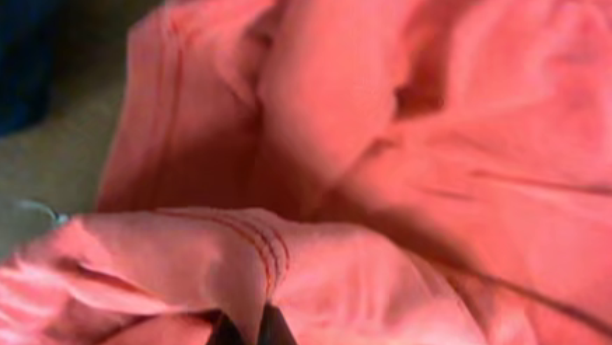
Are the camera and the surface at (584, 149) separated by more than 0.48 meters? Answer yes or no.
No.
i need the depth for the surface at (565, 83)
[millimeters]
219 millimeters.
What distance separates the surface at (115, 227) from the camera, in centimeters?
13.3 centimeters.
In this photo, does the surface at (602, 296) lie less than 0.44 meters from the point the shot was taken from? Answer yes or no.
Yes.
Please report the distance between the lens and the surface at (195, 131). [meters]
0.180 meters.
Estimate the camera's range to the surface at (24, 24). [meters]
0.123 meters.
